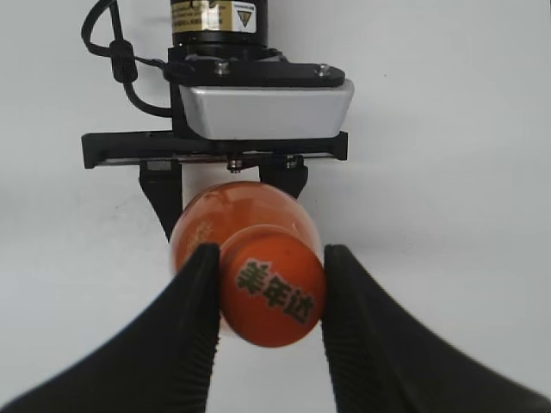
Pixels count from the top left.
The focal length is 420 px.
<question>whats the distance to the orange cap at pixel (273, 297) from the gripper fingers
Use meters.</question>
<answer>I'd put it at 0.013 meters.</answer>
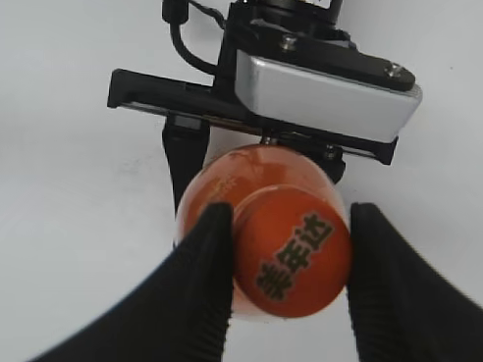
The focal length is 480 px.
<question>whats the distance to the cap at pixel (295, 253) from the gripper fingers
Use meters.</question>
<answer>I'd put it at 0.013 meters.</answer>
